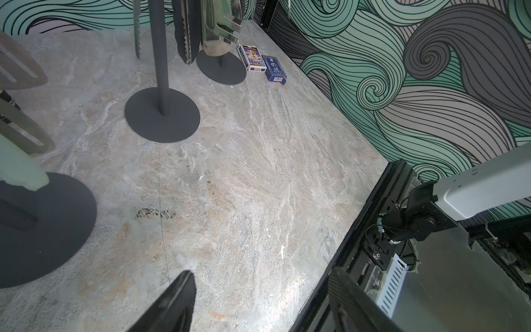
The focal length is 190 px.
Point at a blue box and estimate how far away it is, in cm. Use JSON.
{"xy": [275, 74], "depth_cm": 59.2}
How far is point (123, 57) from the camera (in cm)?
42.8
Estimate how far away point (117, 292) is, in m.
0.25
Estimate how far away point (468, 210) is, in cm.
31.4
